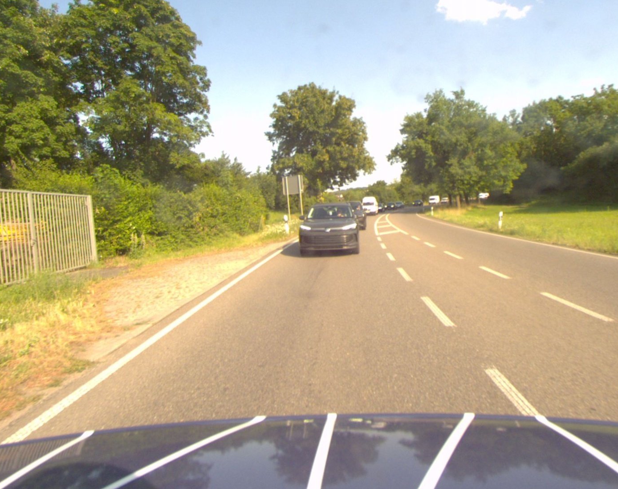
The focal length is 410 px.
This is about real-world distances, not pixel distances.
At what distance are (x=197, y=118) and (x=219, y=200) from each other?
14666 millimetres

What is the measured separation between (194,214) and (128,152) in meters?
13.0

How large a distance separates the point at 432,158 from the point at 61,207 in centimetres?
4064

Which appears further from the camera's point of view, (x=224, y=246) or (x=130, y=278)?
(x=224, y=246)

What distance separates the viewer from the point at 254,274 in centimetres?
1043

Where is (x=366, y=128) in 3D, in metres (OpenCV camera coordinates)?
(6.10, -12.14, 41.17)

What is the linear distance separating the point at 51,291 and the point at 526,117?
7958 centimetres

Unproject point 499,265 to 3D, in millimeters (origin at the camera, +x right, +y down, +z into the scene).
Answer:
(4728, 518, 9803)

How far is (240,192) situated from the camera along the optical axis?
26020 millimetres

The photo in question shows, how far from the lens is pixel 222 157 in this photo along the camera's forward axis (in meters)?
33.6

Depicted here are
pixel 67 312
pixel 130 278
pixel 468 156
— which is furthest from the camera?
pixel 468 156

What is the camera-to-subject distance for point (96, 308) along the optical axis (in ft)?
25.0

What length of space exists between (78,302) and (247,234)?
15062mm

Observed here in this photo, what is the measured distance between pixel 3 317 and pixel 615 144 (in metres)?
58.5

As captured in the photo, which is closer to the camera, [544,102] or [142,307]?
[142,307]

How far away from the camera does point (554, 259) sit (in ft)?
35.1

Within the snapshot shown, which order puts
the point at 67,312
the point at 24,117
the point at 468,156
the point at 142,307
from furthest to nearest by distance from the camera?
the point at 468,156 > the point at 24,117 > the point at 142,307 > the point at 67,312

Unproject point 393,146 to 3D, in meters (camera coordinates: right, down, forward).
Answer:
(11.04, -12.63, 50.61)

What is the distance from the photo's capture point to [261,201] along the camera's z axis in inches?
1092

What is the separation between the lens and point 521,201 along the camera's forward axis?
72.6 metres

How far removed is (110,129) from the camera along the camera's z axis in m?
25.5

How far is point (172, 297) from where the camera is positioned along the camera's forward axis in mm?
8203

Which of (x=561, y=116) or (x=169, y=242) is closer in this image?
(x=169, y=242)
